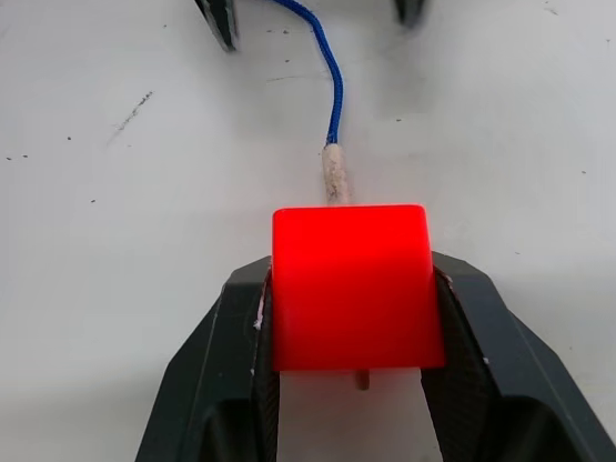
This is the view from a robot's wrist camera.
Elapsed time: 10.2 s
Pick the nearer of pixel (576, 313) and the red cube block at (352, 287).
the red cube block at (352, 287)
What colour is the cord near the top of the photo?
The cord is blue.
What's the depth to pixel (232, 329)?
about 3 inches
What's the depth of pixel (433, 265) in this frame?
about 3 inches
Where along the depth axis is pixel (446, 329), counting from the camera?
about 3 inches
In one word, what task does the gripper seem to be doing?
Grasping
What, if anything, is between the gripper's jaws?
A red block
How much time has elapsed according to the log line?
The elapsed time is 10.2 s.
